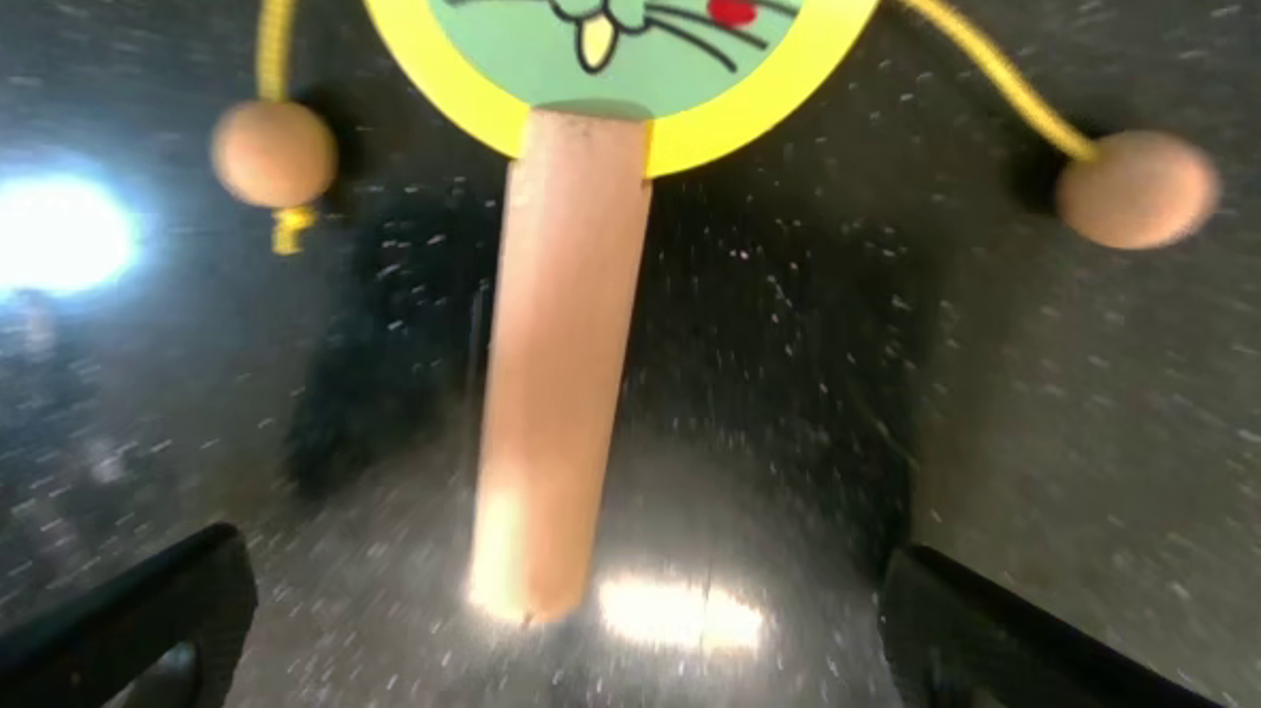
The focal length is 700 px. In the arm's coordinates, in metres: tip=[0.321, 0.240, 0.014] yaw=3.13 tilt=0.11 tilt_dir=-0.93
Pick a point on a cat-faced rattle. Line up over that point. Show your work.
Cat-faced rattle: at (613, 56)
Where the gripper would land: (576, 545)
Offset right in the picture ≈ 0.002 m
Offset up in the picture ≈ 0.065 m
Picture right, in the arm's axes = (cos(yaw), sin(yaw)) = (cos(3.13), sin(3.13)) = (-1.000, 0.012)
Picture up, in the arm's axes = (-sin(yaw), cos(yaw)) = (-0.012, -1.000)
Move = offset right × picture right + offset up × picture up = 0.002 × (-1.000, 0.012) + 0.065 × (-0.012, -1.000) = (-0.003, -0.065) m
Goal = tip + move = (0.321, 0.240) + (-0.003, -0.065) = (0.318, 0.175) m
Length of the move = √((-0.003)² + (-0.065)²) = 0.065 m
Already lined up (within 0.02 m)? 0.065 ≥ 0.02, so no
